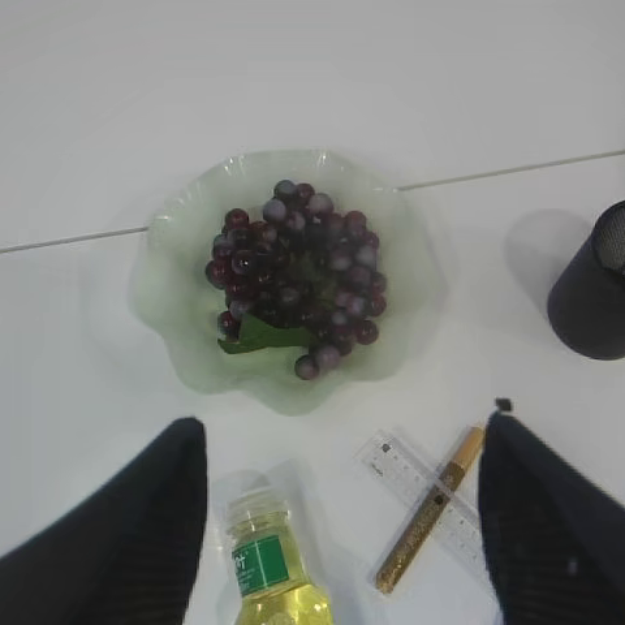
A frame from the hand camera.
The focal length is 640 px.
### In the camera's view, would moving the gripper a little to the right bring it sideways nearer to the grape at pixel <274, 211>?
No

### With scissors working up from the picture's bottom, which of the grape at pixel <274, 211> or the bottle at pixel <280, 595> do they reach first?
The bottle

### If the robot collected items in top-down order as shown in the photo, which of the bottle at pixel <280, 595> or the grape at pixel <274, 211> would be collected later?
The bottle

